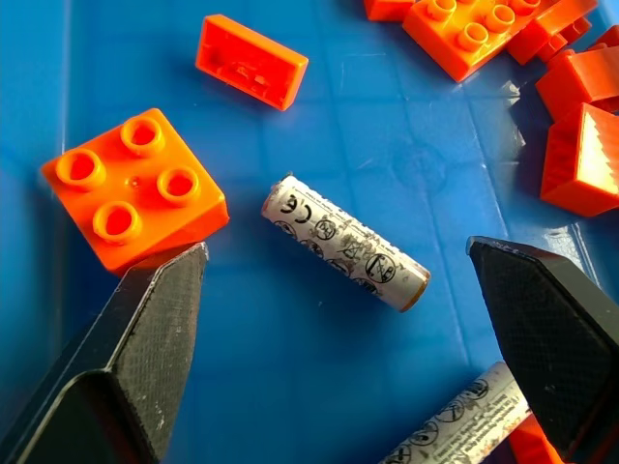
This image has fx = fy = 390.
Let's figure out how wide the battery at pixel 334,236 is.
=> around 14mm
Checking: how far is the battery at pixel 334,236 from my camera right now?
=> around 104mm
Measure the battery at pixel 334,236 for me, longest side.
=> around 49mm
